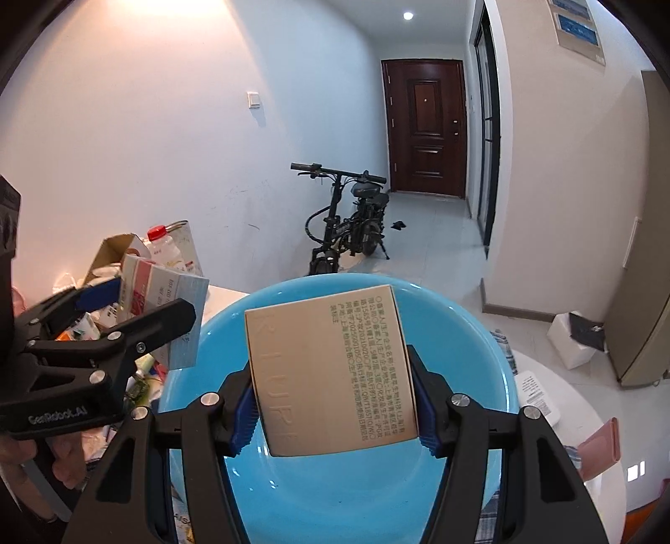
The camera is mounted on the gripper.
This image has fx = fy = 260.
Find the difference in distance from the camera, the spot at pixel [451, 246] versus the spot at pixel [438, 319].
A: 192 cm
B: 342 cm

A

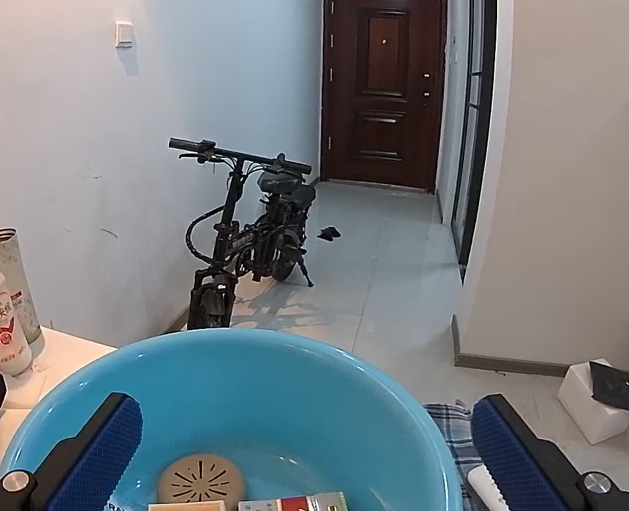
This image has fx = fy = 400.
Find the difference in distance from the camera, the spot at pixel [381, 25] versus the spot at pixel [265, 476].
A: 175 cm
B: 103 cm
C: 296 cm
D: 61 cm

C

